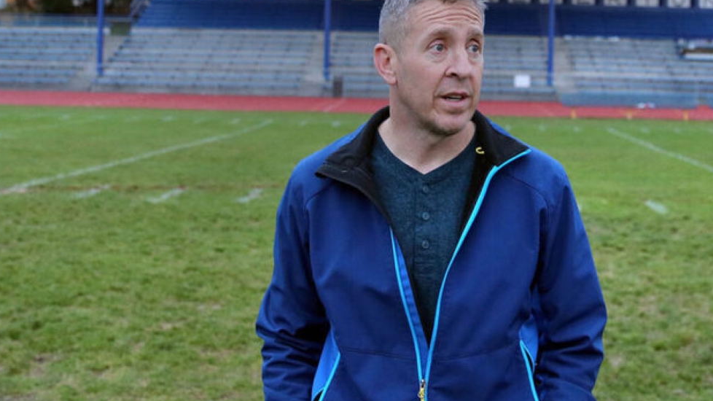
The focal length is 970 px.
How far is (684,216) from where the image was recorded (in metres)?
10.8

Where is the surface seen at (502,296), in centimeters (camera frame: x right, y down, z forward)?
(35, 23, 228)

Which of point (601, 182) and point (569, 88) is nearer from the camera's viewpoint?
point (601, 182)

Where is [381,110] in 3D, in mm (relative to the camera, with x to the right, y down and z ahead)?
(68, -239, 2566)

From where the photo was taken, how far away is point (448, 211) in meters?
2.34

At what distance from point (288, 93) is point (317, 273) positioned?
35379 millimetres

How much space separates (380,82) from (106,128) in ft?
57.5

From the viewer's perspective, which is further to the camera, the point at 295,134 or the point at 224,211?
the point at 295,134

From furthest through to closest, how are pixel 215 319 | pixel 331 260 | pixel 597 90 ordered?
pixel 597 90
pixel 215 319
pixel 331 260

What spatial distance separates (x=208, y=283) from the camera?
302 inches

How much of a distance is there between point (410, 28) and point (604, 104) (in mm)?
30182

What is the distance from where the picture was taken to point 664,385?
17.4 ft

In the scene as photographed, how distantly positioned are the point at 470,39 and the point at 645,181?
11903 mm

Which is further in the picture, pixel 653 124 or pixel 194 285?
pixel 653 124

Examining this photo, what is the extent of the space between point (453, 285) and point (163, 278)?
584 centimetres

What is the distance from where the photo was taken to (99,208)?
11023 millimetres

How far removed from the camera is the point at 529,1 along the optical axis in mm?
47103

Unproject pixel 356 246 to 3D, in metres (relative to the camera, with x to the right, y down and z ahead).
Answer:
(0.00, 0.11, 2.34)

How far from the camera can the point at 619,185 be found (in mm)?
13151

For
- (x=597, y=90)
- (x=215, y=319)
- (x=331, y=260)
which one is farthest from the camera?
(x=597, y=90)

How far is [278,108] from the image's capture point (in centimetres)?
3076

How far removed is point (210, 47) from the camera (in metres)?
42.0

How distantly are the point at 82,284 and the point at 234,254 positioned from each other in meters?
1.57
